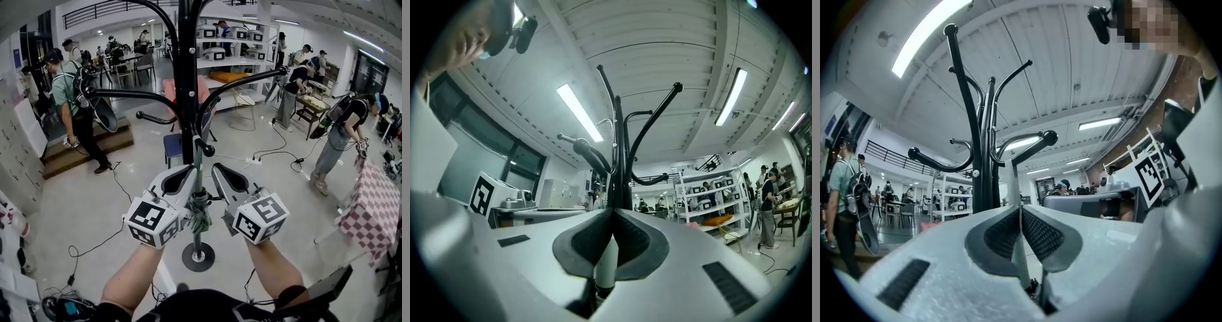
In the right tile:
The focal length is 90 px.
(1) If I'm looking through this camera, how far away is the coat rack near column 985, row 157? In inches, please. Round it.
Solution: 6
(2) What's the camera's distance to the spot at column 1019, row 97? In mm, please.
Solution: 1520
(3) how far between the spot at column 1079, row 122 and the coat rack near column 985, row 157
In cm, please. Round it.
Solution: 278
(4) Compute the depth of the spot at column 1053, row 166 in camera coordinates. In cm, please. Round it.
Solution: 389
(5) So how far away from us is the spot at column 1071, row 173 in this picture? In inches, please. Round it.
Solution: 160
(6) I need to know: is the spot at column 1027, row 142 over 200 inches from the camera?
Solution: nope
